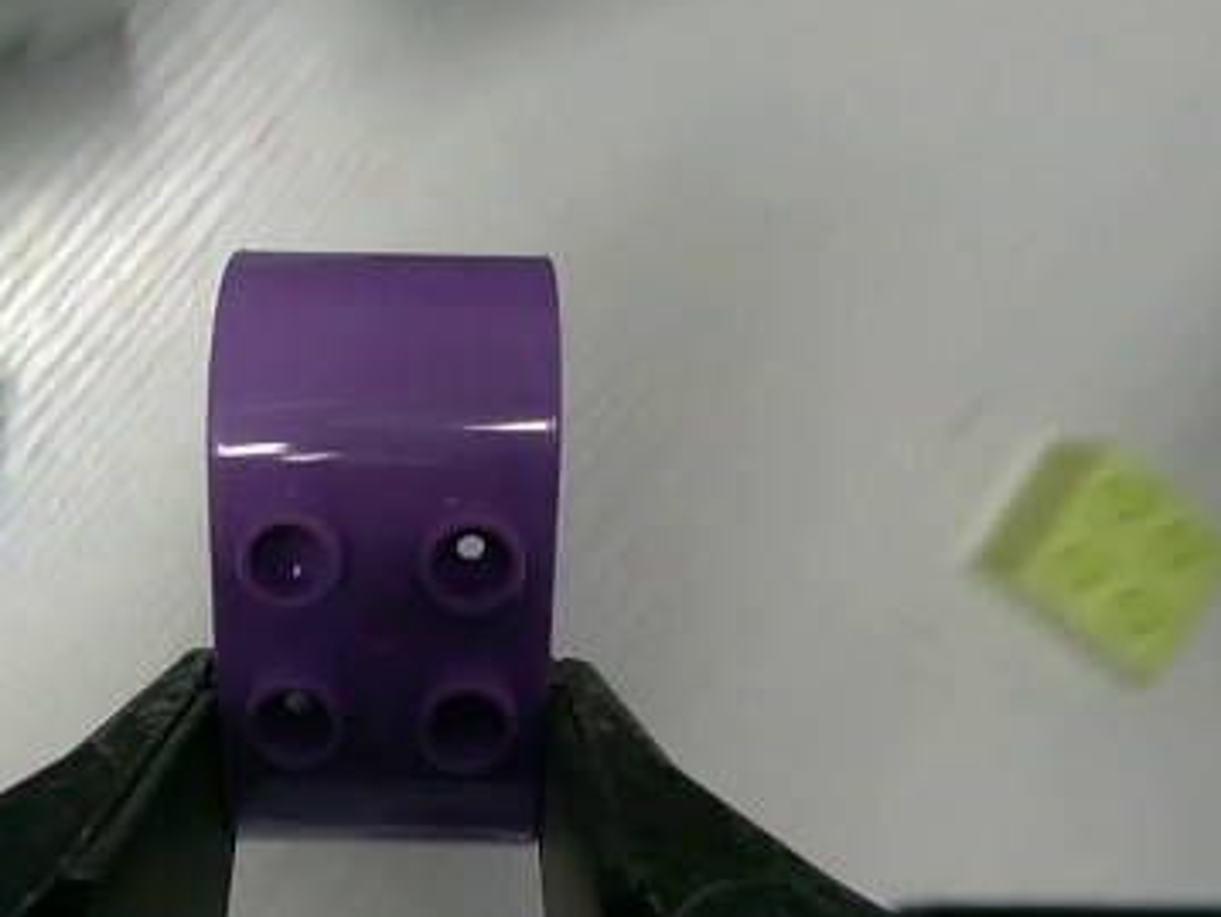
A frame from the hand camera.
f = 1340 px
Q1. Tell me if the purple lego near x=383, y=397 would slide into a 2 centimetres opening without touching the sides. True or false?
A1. False

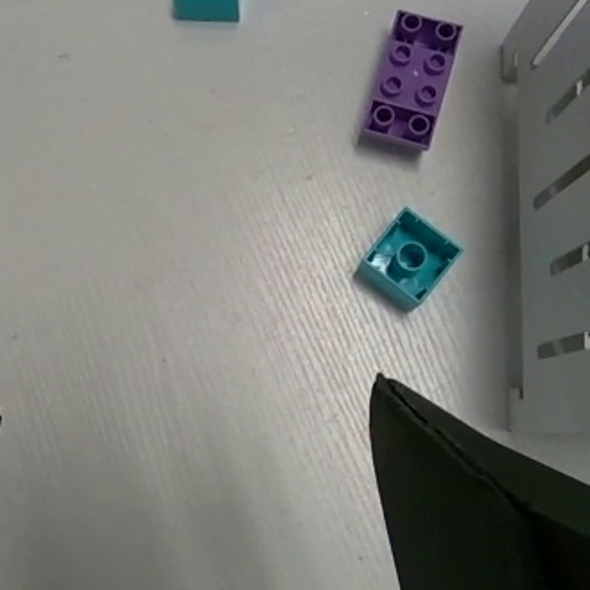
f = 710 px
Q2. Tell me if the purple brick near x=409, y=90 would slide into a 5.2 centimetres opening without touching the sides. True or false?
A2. True

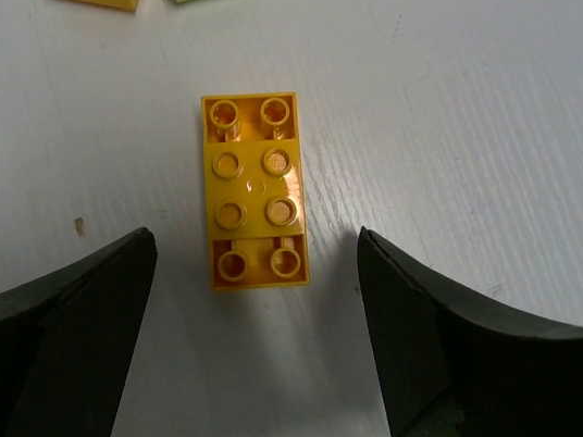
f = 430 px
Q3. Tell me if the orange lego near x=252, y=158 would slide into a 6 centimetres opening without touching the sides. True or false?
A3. True

